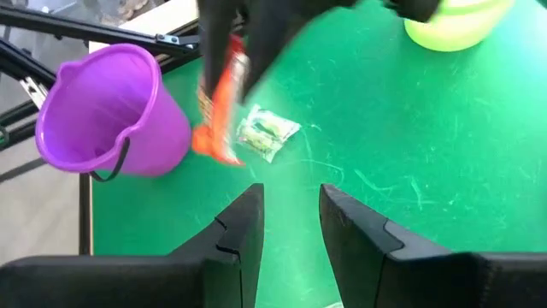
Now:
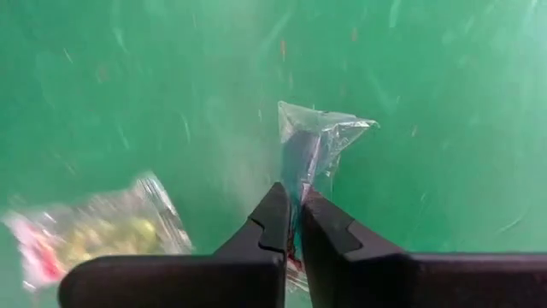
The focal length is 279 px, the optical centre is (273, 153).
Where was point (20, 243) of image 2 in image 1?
out of view
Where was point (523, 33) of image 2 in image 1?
[473, 202]
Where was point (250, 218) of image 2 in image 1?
on the gripper
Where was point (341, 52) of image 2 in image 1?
[404, 224]
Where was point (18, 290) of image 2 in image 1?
out of view
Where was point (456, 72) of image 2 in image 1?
[454, 223]
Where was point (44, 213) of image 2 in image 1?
out of view
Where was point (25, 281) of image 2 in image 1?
out of view
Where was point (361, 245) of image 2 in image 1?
on the gripper
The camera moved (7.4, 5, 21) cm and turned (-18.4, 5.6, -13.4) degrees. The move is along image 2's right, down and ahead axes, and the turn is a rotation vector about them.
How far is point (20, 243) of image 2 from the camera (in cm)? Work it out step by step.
Same point in image 1: out of view, so can't triangulate
Depth by eye ≈ 13.2 cm
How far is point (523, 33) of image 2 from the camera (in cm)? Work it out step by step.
Same point in image 1: (473, 202)
Lens distortion: small
Without the rotation = (473, 202) rotated by (18.4, -5.6, 13.4) degrees = (425, 151)
Disparity in y = 151 − 33 = 118 px
Pixels from centre = 151 − 153 = -2 px
Depth = (focal length × move down − pixels from centre × move ahead) / disparity = (279 × 5 − (-2) × 21) / 118 = (1395 − (-42)) / 118 = 1437 / 118 = 12.2 cm
